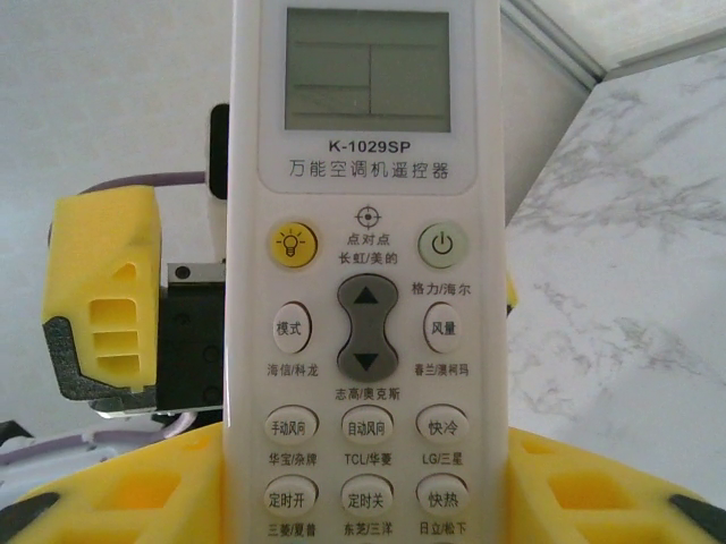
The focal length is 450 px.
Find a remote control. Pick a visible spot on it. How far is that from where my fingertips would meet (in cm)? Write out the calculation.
Where the fingertips would meet: at (365, 447), depth ~ 9.3 cm
Remote control: at (366, 350), depth ~ 7.6 cm
Ahead = object depth - fingertip depth = 7.6 - 9.3 = -1.7 cm
Right of the fingertips ~ 0.0 cm
Down from the fingertips ~ -2.3 cm
Total distance = sqrt(ahead**2 + right**2 + down**2) = sqrt((-1.7)**2 + 0.0**2 + (-2.3)**2) = 2.9 cm
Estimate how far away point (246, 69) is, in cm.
7.9
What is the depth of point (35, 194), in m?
0.481
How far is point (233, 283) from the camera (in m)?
0.077
